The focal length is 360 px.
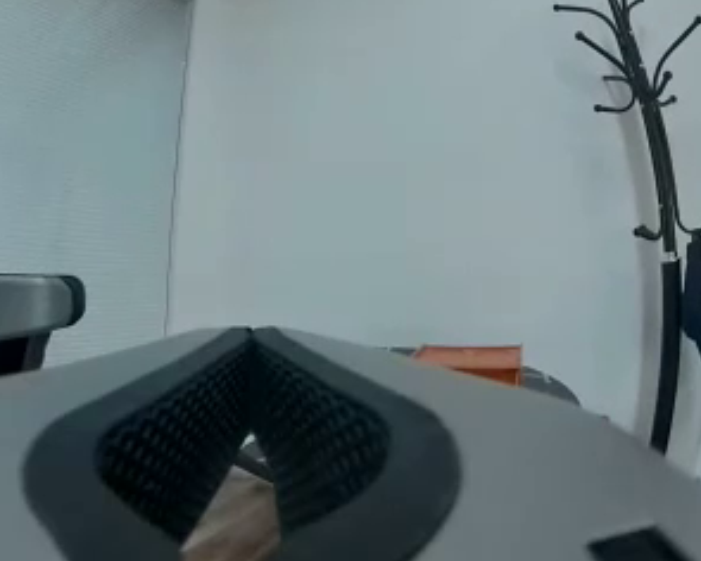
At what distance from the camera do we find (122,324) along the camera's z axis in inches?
49.60

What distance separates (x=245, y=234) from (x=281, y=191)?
27.7 centimetres

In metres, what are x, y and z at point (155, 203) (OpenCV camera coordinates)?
(-0.800, -0.284, 1.319)

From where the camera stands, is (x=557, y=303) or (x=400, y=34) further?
(x=400, y=34)

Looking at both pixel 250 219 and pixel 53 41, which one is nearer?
pixel 53 41

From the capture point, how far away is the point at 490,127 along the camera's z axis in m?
1.111

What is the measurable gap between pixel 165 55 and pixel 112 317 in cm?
117.0

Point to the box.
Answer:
(471, 364)

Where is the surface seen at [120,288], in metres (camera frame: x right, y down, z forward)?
(-0.869, 0.082, 1.234)

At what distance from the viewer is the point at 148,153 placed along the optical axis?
4.093 ft

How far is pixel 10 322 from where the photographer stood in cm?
12.8

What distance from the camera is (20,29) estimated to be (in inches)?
26.42

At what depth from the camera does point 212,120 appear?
1.521 metres

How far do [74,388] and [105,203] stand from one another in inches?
54.43

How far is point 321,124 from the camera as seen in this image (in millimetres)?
1392

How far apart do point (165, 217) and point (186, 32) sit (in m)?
0.934

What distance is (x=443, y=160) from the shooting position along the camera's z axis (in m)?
1.195

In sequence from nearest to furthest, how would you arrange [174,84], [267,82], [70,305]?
[70,305], [174,84], [267,82]
